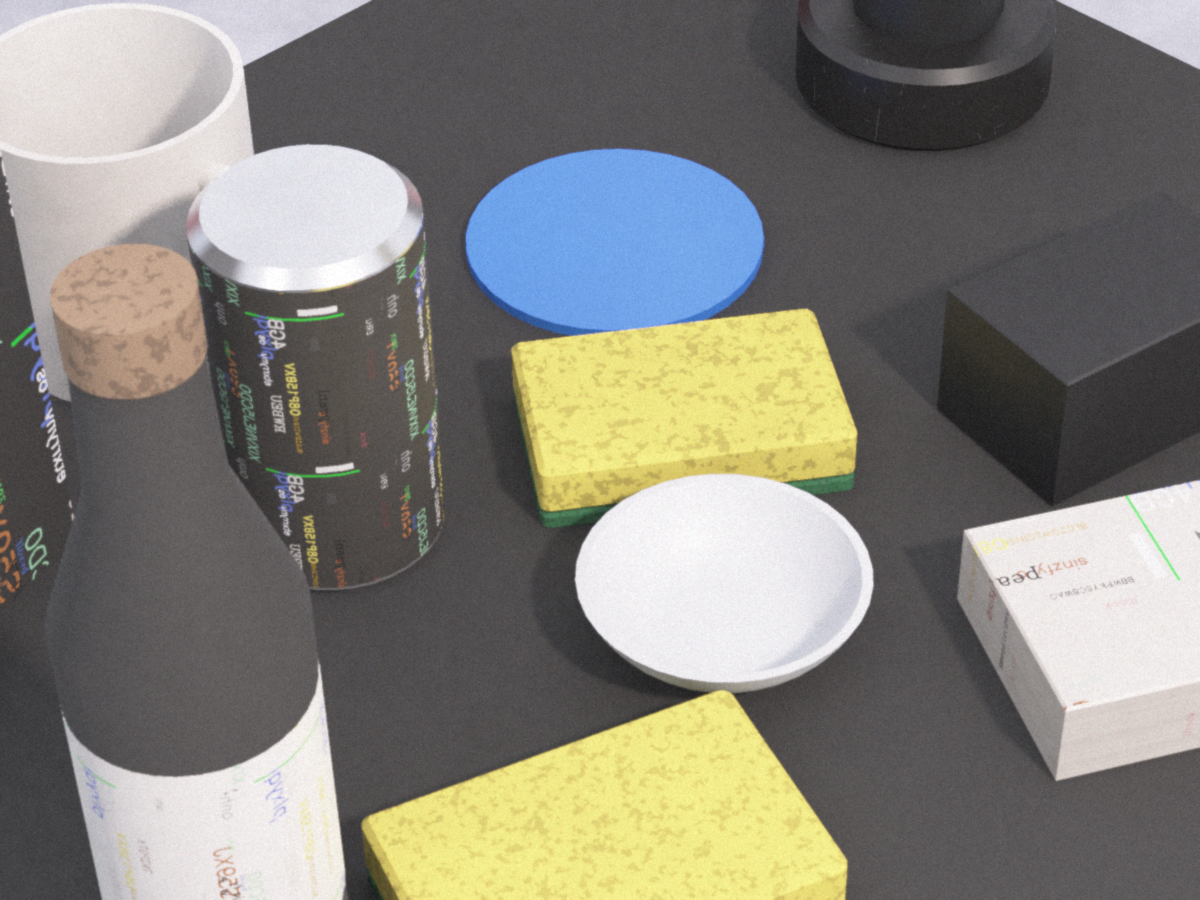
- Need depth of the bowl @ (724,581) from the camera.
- 0.815 m
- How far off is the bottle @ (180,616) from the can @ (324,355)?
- 0.177 m
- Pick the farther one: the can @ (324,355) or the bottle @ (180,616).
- the can
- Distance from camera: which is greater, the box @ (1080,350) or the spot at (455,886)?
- the box @ (1080,350)
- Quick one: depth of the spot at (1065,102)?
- 1.005 m
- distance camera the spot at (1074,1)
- 2.506 m
